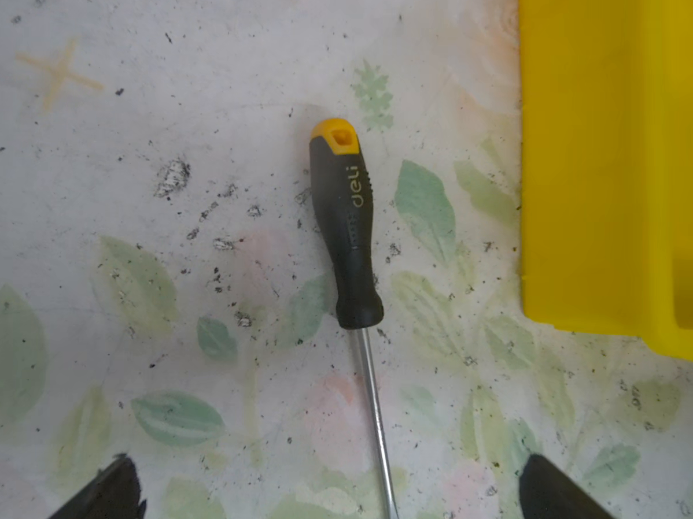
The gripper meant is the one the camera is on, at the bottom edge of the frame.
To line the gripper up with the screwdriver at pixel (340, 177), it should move zero centimetres right and four centimetres up.
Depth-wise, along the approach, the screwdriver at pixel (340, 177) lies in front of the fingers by ten centimetres.
